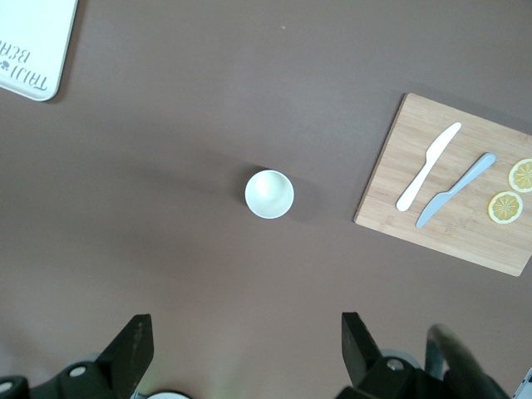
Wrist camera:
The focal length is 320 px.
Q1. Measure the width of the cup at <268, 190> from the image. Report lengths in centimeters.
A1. Approx. 8.5 centimeters.

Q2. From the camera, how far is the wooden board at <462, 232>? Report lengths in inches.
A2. Approx. 22.8 inches.

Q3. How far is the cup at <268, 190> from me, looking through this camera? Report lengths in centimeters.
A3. Approx. 57.8 centimeters.

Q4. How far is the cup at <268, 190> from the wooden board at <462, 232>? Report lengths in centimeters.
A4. Approx. 35.9 centimeters.

